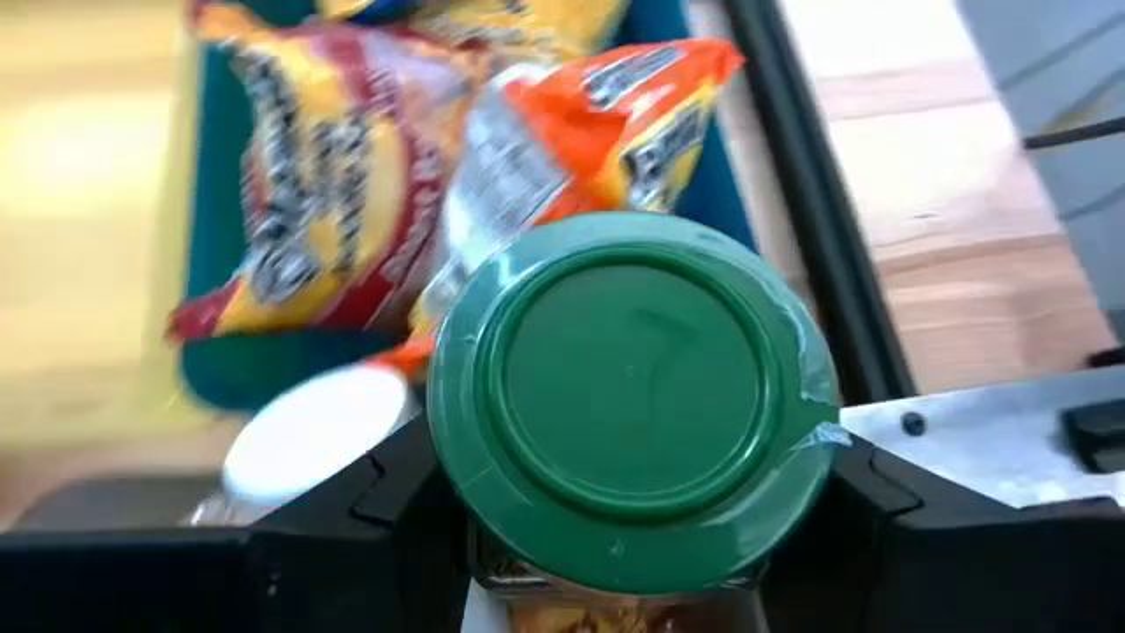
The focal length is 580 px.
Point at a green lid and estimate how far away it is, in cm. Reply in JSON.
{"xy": [635, 384], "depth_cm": 6.4}
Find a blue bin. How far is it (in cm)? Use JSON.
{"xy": [243, 368], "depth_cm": 18.3}
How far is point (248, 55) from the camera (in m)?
0.162
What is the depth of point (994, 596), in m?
0.049
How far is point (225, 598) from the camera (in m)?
0.037
